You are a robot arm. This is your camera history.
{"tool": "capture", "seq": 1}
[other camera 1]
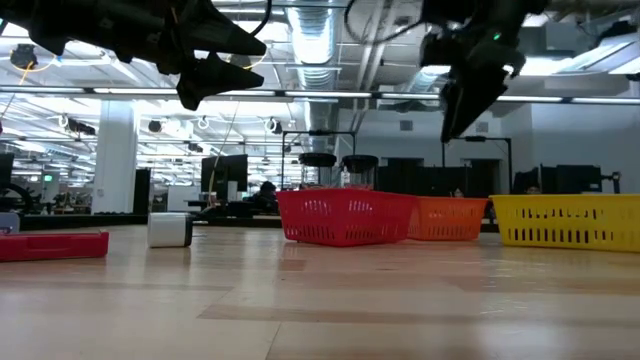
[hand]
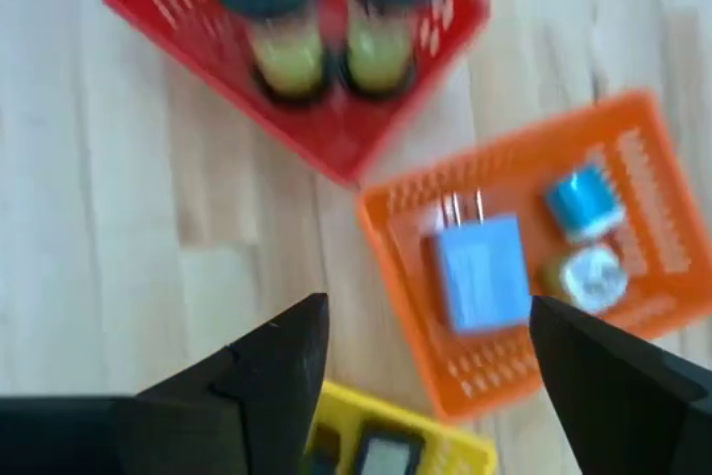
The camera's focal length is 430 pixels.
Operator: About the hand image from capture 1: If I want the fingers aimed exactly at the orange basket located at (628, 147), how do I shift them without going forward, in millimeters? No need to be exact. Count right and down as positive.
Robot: 112, -23
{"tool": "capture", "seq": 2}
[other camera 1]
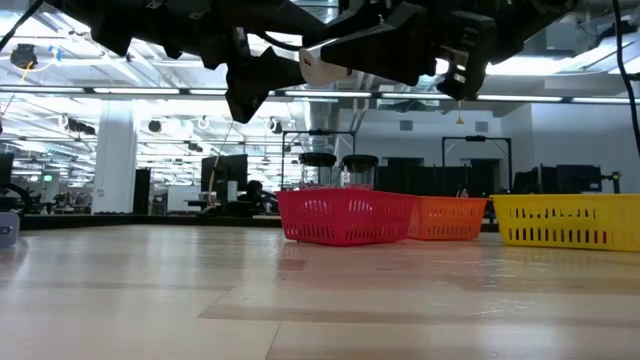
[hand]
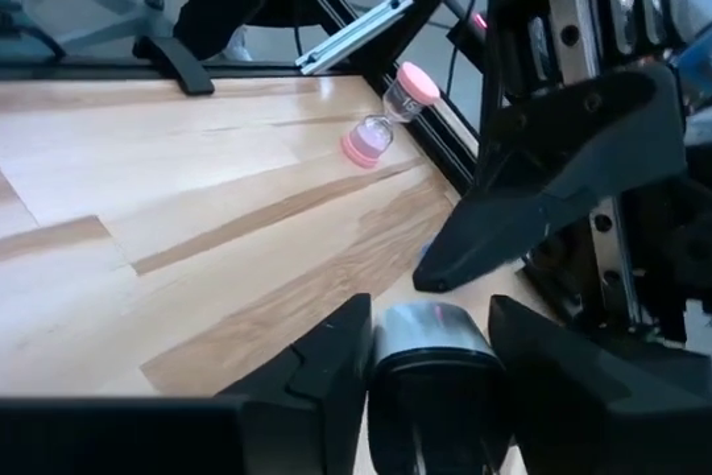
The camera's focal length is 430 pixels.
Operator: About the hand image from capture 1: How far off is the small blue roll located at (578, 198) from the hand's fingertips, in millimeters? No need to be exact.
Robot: 152
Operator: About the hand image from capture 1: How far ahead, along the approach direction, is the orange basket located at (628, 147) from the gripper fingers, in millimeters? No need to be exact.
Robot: 127
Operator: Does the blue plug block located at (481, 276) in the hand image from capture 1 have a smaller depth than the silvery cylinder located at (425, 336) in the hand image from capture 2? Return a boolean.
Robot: False
